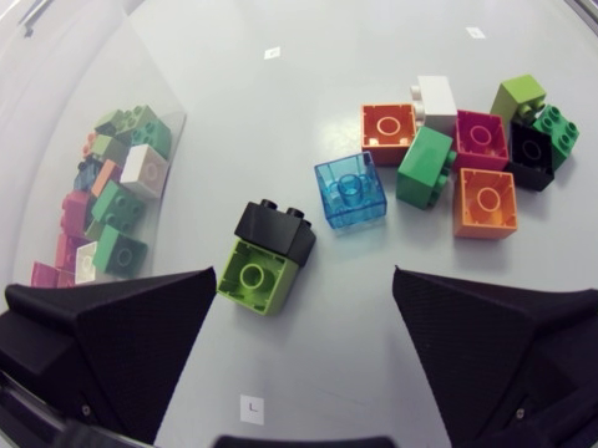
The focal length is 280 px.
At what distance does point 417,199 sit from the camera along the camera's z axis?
0.140 meters

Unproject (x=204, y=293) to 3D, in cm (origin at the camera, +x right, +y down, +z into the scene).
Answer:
(-3.7, 2.7, 10.4)

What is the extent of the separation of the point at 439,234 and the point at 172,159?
0.671ft

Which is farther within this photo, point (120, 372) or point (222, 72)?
point (222, 72)

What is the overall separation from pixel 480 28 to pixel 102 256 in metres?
0.356

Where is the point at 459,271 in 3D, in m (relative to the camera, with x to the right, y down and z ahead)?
(0.085, 0.027, 0.133)

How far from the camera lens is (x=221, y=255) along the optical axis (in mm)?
175

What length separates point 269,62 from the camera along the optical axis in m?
0.223

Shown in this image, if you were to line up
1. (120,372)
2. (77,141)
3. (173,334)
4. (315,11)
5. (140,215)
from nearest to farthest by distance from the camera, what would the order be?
(120,372), (173,334), (77,141), (140,215), (315,11)

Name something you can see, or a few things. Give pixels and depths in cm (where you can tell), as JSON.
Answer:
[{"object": "lime-and-black brick", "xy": [267, 254], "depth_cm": 14.7}, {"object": "container", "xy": [42, 187]}, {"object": "clear blue brick", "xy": [351, 192]}]

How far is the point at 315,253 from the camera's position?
0.519ft

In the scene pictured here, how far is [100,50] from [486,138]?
0.786 ft

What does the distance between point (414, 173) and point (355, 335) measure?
87 millimetres

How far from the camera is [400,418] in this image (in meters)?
0.116

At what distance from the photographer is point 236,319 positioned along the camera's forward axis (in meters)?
0.158

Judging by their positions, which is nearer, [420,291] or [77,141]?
[420,291]

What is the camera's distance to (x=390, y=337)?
13.3 centimetres

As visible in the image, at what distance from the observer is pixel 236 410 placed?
14.0 cm
